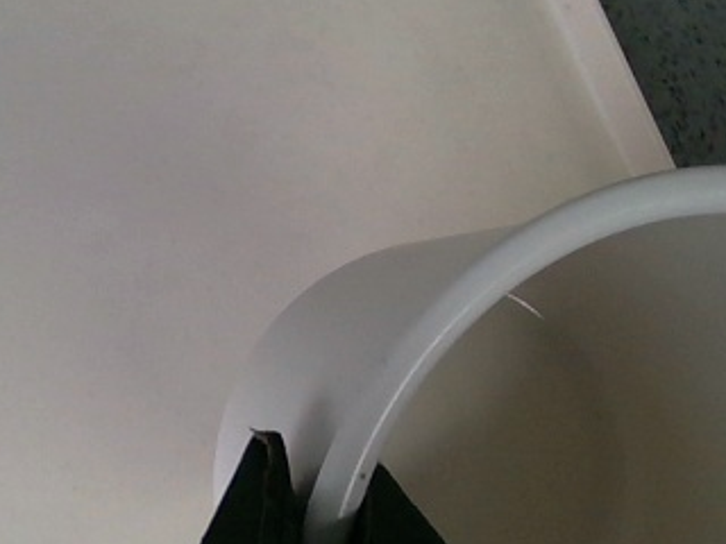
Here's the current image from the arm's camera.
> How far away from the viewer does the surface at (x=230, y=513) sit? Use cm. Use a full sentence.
The surface at (x=230, y=513) is at a depth of 8.4 cm.
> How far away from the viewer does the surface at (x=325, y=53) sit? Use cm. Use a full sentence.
The surface at (x=325, y=53) is at a depth of 25.5 cm.
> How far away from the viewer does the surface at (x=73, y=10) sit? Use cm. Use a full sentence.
The surface at (x=73, y=10) is at a depth of 23.9 cm.
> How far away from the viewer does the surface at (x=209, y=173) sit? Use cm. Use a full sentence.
The surface at (x=209, y=173) is at a depth of 24.2 cm.
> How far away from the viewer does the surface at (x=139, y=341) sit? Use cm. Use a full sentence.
The surface at (x=139, y=341) is at a depth of 23.1 cm.
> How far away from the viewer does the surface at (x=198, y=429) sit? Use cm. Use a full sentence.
The surface at (x=198, y=429) is at a depth of 23.1 cm.
